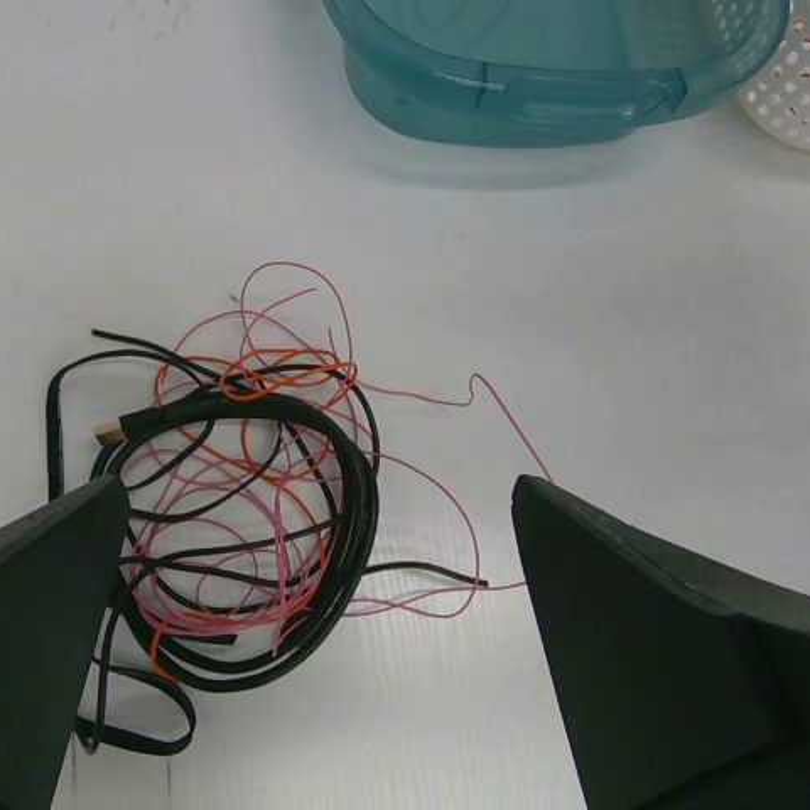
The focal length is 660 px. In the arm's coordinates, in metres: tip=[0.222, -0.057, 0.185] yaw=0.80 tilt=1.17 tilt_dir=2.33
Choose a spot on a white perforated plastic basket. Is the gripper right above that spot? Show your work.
White perforated plastic basket: pixel (802, 97)
Where the gripper would land: (292, 555)
Error right in the image ≈ 0.291 m
Error up in the image ≈ 0.256 m
Image right, in the arm's axes = (cos(yaw), sin(yaw)) = (cos(0.80), sin(0.80)) = (0.697, 0.717)
Image up, in the arm's axes = (-sin(yaw), cos(yaw)) = (-0.717, 0.697)
Move = error right * image right + error up * image up = 0.291 * (0.697, 0.717) + 0.256 * (-0.717, 0.697) = (0.019, 0.387) m
Goal = tip + move = (0.222, -0.057) + (0.019, 0.387) = (0.241, 0.330) m
Length of the move = sqrt(0.019^2 + 0.387^2) = 0.387 m
Lined up (within 0.02 m)? 0.387 >= 0.02, so no
